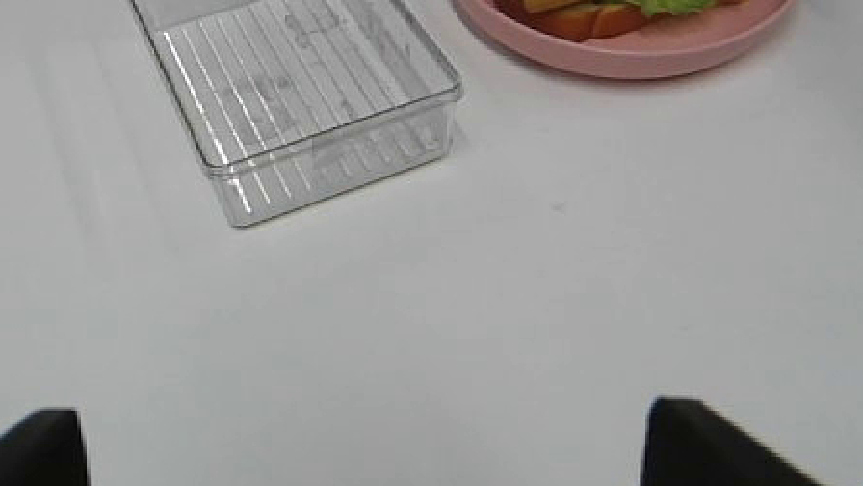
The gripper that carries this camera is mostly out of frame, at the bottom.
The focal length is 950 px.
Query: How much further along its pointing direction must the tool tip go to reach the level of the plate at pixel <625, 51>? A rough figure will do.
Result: 16 inches
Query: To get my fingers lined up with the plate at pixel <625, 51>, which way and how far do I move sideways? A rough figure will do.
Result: Right 6 inches
